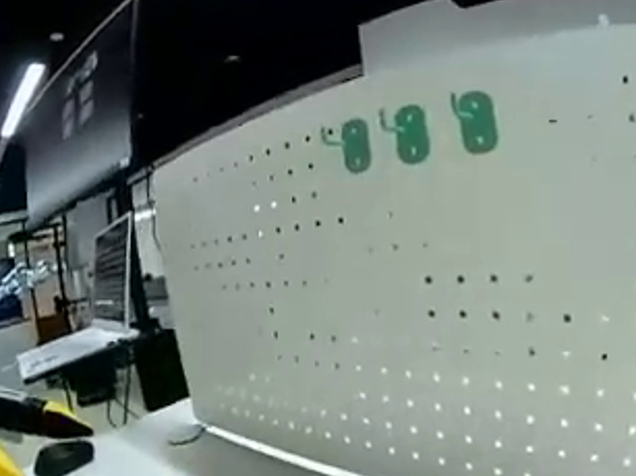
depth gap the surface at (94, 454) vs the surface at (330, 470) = 3.7 inches
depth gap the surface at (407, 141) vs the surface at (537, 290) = 2.3 inches
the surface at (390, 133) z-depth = 13.0 inches
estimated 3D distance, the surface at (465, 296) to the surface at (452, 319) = 0.8 inches
